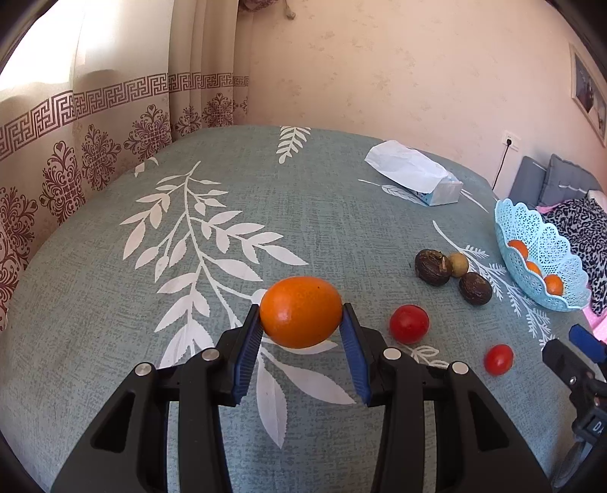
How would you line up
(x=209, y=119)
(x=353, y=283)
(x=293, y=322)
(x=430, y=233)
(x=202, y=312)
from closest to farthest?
(x=293, y=322) < (x=202, y=312) < (x=353, y=283) < (x=430, y=233) < (x=209, y=119)

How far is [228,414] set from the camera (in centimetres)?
10.6

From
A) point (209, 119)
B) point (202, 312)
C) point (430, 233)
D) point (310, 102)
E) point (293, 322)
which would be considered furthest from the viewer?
point (310, 102)

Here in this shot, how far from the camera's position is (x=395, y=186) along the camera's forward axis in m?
0.348

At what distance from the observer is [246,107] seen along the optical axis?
90.7cm

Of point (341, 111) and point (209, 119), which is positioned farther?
point (341, 111)

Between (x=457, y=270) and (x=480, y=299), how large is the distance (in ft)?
0.133

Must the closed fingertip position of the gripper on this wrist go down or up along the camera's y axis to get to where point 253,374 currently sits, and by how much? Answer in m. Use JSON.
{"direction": "down", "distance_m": 0.041}

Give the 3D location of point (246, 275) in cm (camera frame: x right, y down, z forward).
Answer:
(-4.5, 2.0, 18.7)

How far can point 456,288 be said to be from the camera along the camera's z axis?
0.196 m

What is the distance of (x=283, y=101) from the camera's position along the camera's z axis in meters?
0.932

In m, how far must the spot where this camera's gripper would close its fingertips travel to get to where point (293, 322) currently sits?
0.032

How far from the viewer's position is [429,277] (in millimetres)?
192

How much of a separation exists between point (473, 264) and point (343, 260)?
0.552ft

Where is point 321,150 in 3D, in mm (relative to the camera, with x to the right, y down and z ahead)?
(38, -188, 411)

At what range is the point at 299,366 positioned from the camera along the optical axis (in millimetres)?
135

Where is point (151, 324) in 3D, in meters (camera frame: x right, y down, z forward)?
(-0.109, 0.054, 0.139)

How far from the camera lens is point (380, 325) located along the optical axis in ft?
0.535

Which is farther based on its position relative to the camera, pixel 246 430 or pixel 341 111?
pixel 341 111

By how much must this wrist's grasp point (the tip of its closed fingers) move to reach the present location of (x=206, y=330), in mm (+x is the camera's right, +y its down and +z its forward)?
(-64, 21, 15)

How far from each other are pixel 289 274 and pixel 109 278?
0.167 metres

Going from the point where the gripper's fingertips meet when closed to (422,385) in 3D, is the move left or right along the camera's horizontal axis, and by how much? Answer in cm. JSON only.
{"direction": "right", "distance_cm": 3.8}

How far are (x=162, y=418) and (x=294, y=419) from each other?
3.24 inches

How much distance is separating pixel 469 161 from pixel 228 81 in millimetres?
1277

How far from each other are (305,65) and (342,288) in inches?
42.16

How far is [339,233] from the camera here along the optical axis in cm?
24.1
